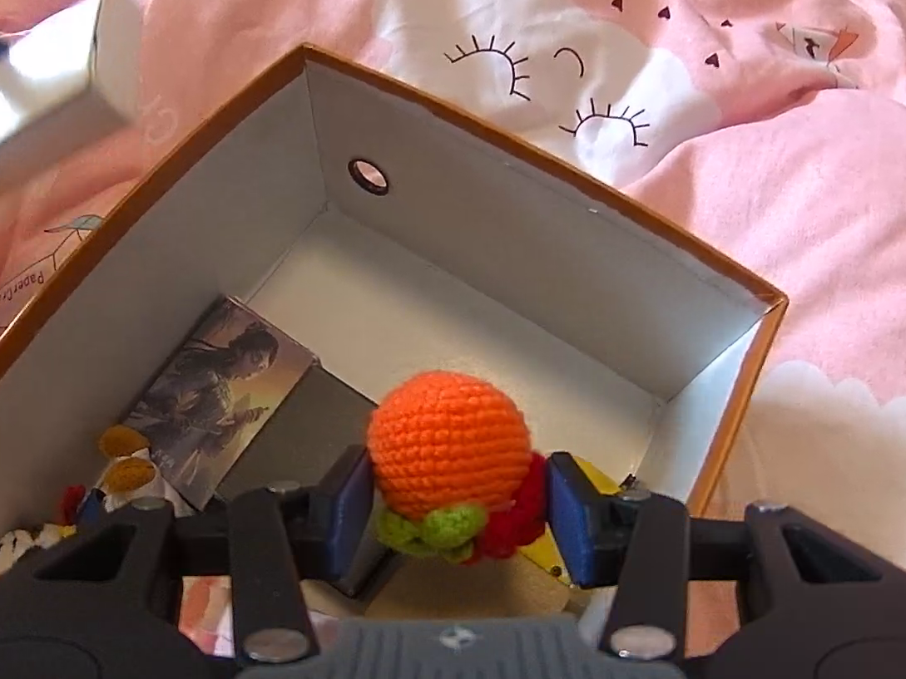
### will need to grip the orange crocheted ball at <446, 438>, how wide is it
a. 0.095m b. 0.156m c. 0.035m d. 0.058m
c.

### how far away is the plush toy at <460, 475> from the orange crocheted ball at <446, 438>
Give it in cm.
0.8cm

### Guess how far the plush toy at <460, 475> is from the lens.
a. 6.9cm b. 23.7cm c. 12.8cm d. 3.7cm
c.

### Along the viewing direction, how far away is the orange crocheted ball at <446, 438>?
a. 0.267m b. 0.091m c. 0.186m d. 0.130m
d.

